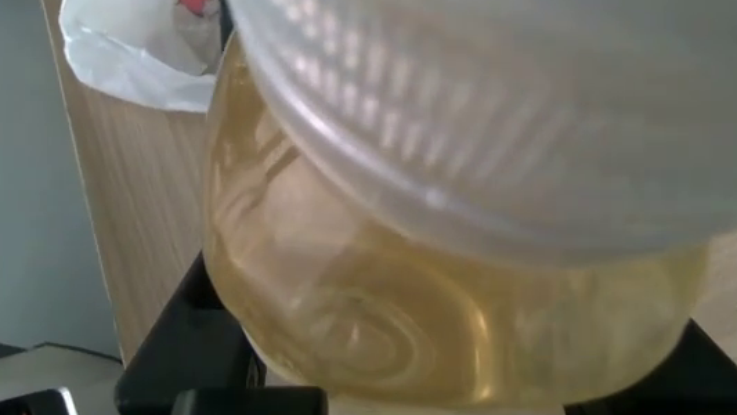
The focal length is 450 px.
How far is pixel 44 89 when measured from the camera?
1.305 metres

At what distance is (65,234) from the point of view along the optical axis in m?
1.118

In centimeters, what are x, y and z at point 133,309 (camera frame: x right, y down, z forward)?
(-17.9, 7.7, 34.0)

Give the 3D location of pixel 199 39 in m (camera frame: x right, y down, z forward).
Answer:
(-0.198, -0.197, 0.518)

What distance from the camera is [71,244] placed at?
110.8 centimetres

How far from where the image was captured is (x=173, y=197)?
40.2 centimetres

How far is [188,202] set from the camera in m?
0.403

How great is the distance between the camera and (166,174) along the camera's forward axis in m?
0.413

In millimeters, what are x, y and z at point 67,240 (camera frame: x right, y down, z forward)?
(-755, 81, 1110)

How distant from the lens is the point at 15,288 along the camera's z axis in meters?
1.025

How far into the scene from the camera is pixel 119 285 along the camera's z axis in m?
0.346

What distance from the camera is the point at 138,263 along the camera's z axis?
0.361 meters
